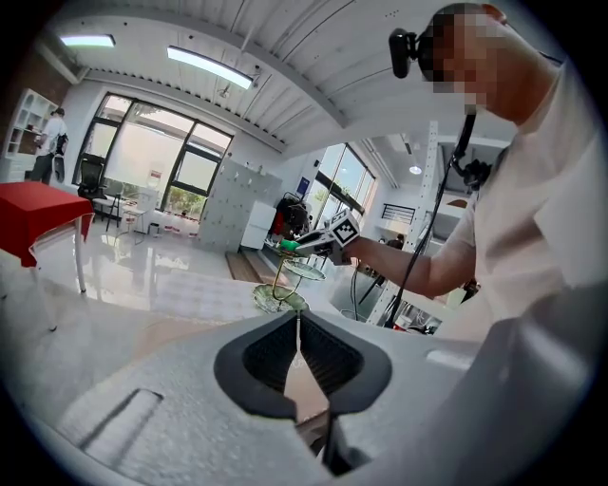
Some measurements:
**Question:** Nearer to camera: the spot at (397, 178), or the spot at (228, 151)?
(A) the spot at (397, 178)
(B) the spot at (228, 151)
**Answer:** (B)

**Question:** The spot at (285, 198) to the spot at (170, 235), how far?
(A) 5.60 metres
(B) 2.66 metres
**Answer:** (B)

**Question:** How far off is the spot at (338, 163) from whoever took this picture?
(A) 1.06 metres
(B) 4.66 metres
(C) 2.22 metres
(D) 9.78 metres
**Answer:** (B)

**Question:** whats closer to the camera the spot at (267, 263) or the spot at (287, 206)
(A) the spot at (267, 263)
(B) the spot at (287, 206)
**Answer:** (A)

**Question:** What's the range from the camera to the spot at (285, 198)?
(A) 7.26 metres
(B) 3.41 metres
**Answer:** (B)

